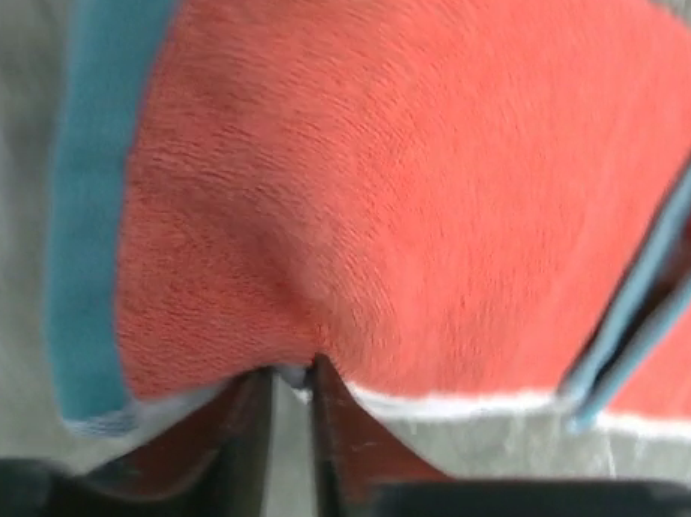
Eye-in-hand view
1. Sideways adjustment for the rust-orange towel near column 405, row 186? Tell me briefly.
Something like 27 millimeters to the right.
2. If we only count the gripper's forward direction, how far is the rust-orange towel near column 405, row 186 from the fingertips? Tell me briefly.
25 millimeters forward.
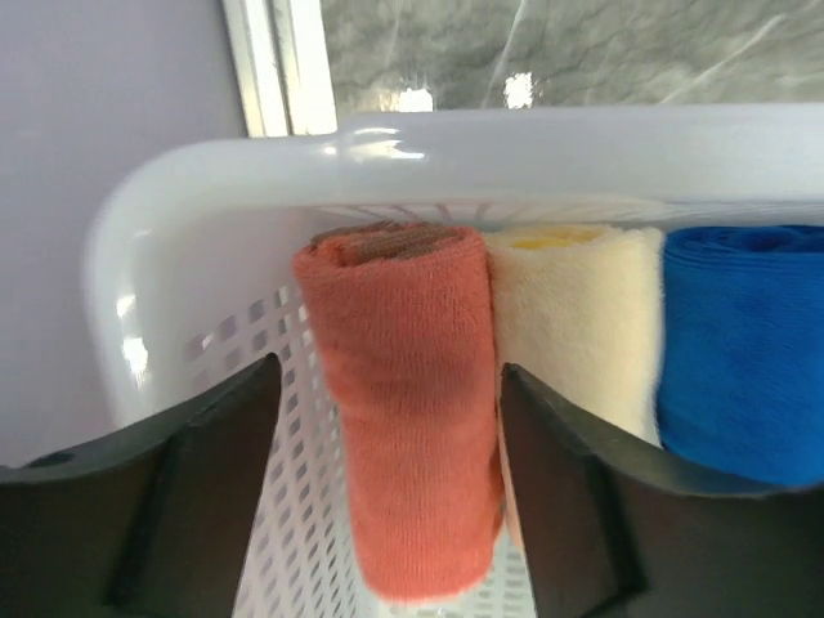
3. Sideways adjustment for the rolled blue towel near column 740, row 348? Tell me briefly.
Something like 105 millimeters to the right.
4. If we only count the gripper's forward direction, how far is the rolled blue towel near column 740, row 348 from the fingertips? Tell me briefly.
7 millimeters forward.
